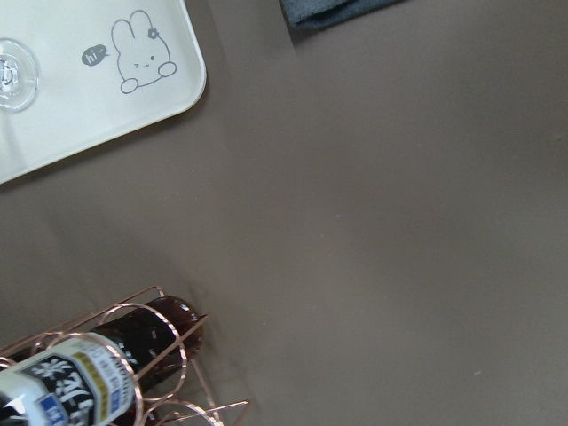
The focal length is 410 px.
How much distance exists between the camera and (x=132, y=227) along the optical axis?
0.404 metres

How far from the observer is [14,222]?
43.5cm

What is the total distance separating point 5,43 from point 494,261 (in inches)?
19.45

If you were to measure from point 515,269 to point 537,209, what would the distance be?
5.1cm

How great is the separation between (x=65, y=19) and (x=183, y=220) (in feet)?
0.713

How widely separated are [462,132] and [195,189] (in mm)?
235

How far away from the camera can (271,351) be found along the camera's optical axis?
394 millimetres

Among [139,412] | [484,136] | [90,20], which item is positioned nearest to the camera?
[139,412]

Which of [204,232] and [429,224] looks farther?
[204,232]

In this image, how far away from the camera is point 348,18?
0.328 meters

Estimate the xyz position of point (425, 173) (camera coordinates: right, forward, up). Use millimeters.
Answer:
(115, 335, 31)

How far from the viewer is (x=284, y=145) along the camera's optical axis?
35.7 centimetres

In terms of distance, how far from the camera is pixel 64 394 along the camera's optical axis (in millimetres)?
239

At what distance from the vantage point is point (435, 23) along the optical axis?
315 mm

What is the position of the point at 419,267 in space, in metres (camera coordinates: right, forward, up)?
(0.114, 0.349, -0.048)

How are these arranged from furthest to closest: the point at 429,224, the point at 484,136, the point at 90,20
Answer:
the point at 90,20 > the point at 429,224 > the point at 484,136

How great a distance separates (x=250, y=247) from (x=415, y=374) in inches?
7.36

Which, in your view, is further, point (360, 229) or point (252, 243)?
point (252, 243)

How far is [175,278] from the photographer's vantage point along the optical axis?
40.4 centimetres

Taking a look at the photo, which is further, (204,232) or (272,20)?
(204,232)

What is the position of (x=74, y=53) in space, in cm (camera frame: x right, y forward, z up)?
(-19.9, 38.5, 14.9)

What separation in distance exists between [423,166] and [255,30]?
0.593 feet

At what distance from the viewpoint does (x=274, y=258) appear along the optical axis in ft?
1.238
